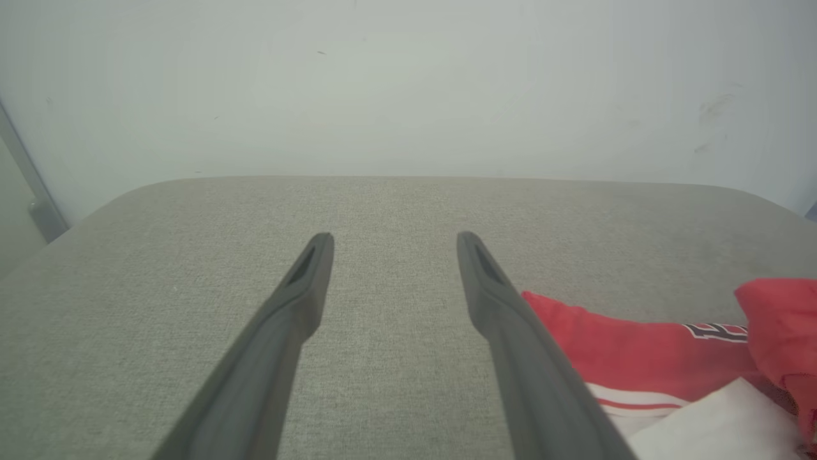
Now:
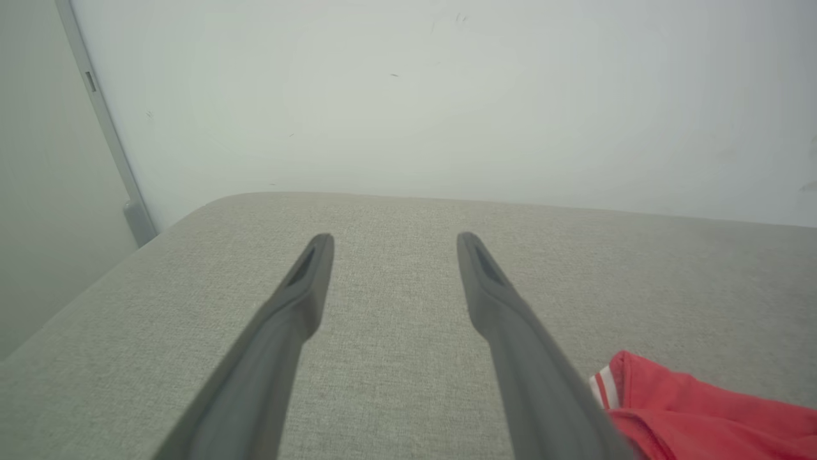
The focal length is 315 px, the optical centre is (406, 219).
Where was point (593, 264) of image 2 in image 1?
[509, 224]
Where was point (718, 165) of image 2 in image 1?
[624, 134]
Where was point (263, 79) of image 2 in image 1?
[177, 57]
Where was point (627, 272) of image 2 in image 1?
[538, 229]
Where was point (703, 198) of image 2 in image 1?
[613, 164]
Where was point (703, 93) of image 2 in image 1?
[608, 68]
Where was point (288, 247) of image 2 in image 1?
[211, 230]
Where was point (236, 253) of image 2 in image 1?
[154, 240]
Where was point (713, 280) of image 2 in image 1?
[611, 230]
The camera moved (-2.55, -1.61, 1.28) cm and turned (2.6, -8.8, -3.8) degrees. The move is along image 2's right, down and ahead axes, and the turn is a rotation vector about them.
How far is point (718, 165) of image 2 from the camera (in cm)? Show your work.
Match in image 1: (624, 134)
Lens distortion: too large to triangulate
Estimated depth ≈ 58.4 cm
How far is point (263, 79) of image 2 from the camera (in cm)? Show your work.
Match in image 1: (177, 57)
Lens distortion: small
Without the rotation = (177, 57) rotated by (-2.6, 8.8, 3.8) degrees = (257, 76)
Disparity in x = 257 − 263 = -6 px, too small to triangulate
Estimated depth ≈ 59.2 cm
